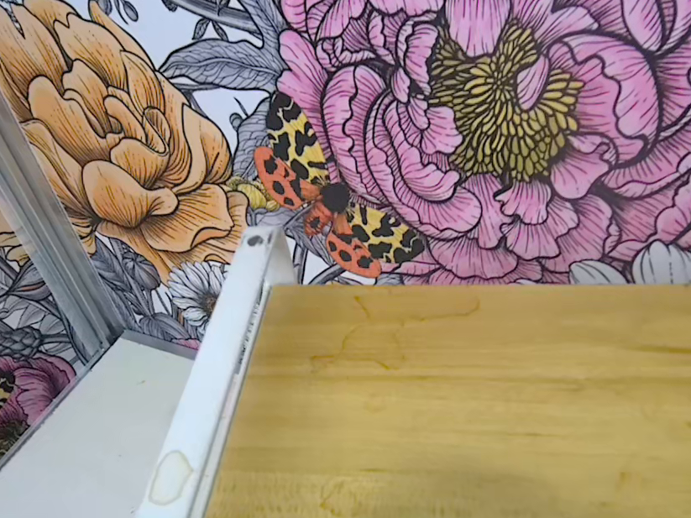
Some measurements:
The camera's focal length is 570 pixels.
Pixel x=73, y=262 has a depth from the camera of 0.678 m.
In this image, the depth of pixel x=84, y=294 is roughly 0.701 m.
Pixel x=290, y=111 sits 0.452 m from the camera.
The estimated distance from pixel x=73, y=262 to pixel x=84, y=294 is 0.043 m.
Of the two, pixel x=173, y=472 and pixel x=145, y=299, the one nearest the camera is pixel x=173, y=472.
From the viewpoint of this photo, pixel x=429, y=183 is 0.430 m away.
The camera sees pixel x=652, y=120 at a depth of 0.341 m.
